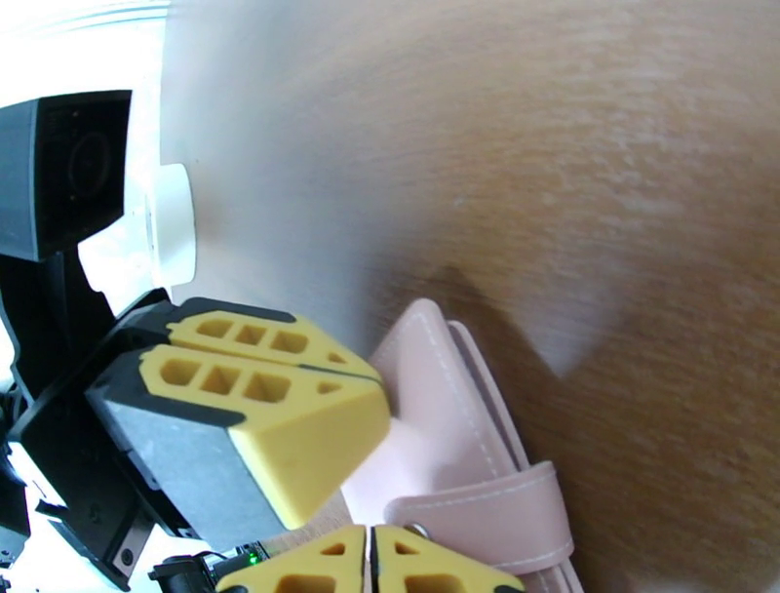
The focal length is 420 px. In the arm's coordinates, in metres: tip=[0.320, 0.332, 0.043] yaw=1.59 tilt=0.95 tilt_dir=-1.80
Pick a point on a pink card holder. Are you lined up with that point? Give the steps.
Pink card holder: pixel (450, 472)
Where the gripper would land if it went straight down: (432, 508)
Gap right in the picture ≈ 0.005 m
Gap up in the picture ≈ 0.014 m
Picture right, in the arm's axes = (cos(yaw), sin(yaw)) = (cos(1.59), sin(1.59)) = (-0.019, 1.000)
Picture up, in the arm's axes = (-sin(yaw), cos(yaw)) = (-1.000, -0.019)
Move = gap right · picture right + gap up · picture up = 0.005 · (-0.019, 1.000) + 0.014 · (-1.000, -0.019) = (-0.014, 0.005) m
Goal = tip + move = (0.320, 0.332) + (-0.014, 0.005) = (0.306, 0.337) m
Length of the move = √((-0.014)² + 0.005²) = 0.015 m
Lined up (within 0.02 m)? 0.015 < 0.02, so yes
